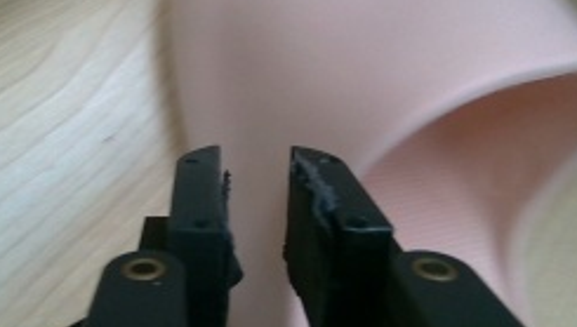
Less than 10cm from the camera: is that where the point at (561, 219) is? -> no
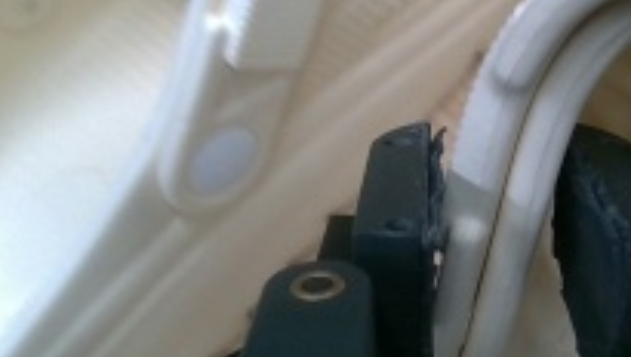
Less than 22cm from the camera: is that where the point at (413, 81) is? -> yes
